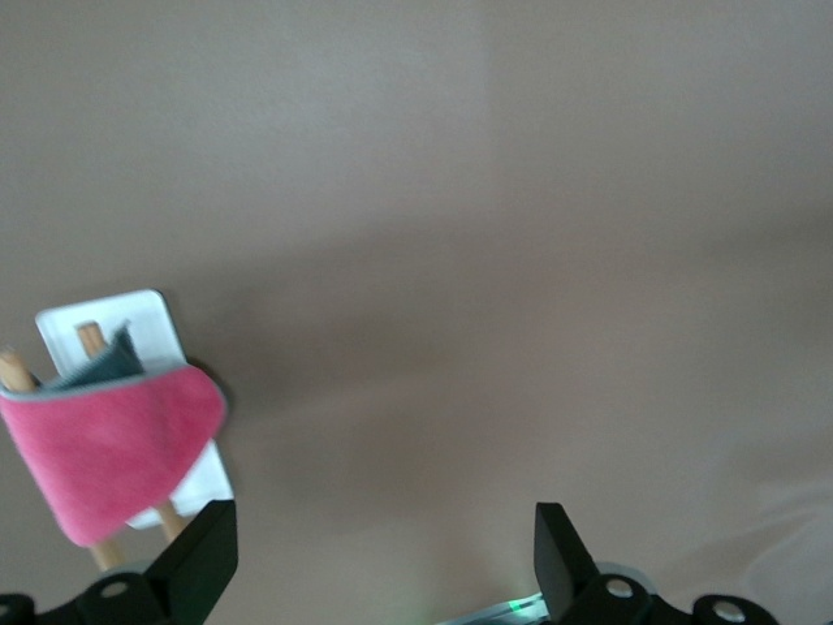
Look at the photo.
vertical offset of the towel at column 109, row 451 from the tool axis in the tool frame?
down: 6.2 cm
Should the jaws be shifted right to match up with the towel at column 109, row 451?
no
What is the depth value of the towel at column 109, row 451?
about 39.2 cm
